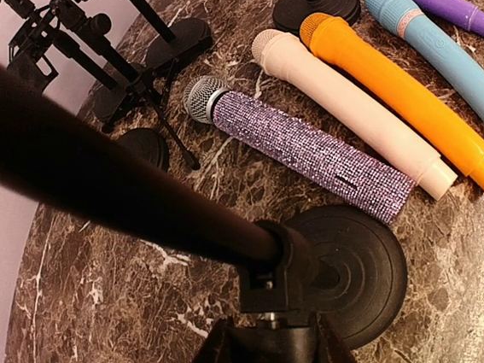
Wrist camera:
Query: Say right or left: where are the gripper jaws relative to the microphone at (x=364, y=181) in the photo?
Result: left
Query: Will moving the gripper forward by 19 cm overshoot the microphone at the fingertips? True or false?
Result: true
